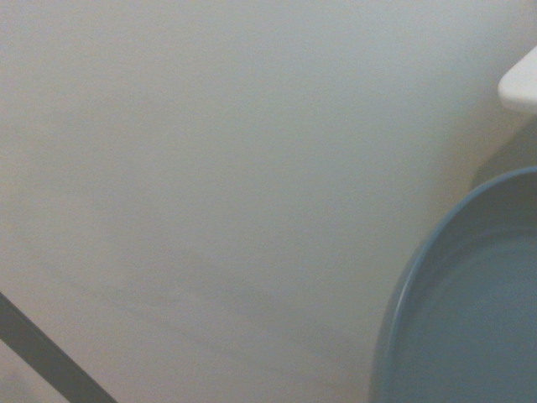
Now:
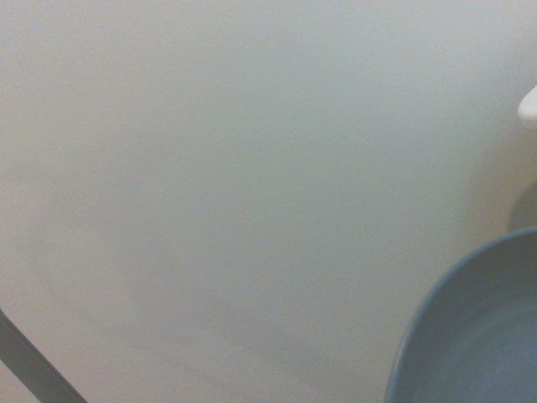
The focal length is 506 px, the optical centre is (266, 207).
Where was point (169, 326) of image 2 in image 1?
[153, 290]
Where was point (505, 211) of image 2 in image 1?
[466, 179]
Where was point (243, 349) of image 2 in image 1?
[224, 310]
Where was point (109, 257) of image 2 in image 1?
[95, 225]
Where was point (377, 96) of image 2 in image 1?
[365, 66]
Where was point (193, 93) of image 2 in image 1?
[185, 56]
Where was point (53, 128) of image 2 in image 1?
[35, 89]
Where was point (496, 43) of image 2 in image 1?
[477, 17]
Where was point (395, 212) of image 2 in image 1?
[371, 180]
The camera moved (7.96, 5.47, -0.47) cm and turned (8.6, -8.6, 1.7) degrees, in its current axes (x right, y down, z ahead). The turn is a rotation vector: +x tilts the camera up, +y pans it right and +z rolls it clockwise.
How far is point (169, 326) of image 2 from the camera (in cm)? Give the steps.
Same point in image 1: (153, 290)
Lens distortion: small
Without the rotation = (153, 290) rotated by (-8.6, 8.6, -1.7) degrees = (232, 370)
Parallax in x = 232 - 169 = 63 px
Pixels from centre = 232 - 266 = -34 px
Depth = (focal length * move right - pixels from centre * move ahead) / parallax = (506 * 7.96 - (-34) * (-0.47)) / 63 = (4027.76 - 15.98) / 63 = 4011.78 / 63 = 63.7 cm
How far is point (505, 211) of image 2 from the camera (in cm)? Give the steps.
Same point in image 1: (466, 179)
Lens distortion: small
Without the rotation = (466, 179) rotated by (-8.6, 8.6, -1.7) degrees = (561, 248)
Parallax in x = 561 - 505 = 56 px
Pixels from centre = 561 - 266 = 295 px
Depth = (focal length * move right - pixels from centre * move ahead) / parallax = (506 * 7.96 - 295 * (-0.47)) / 56 = (4027.76 - (-138.65)) / 56 = 4166.41 / 56 = 74.4 cm
